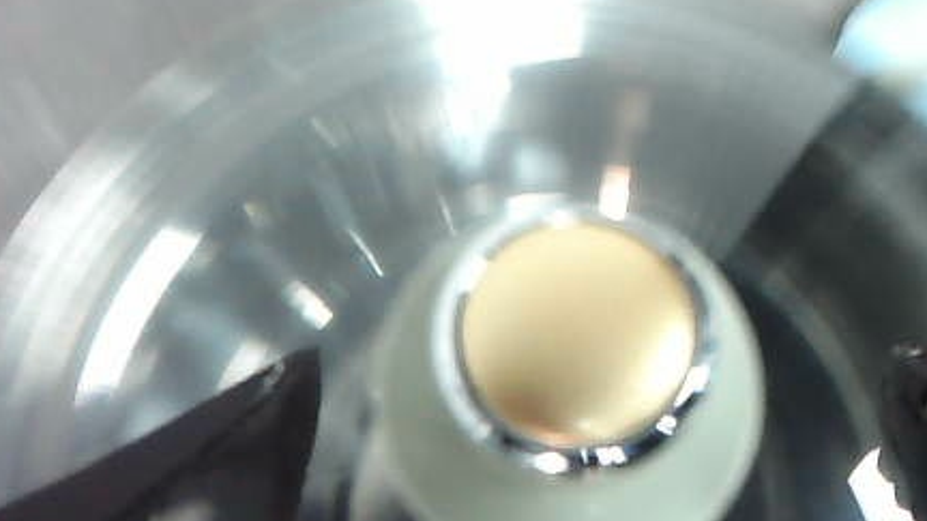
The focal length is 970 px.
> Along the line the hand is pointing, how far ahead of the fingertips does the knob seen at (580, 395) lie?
1.6cm.
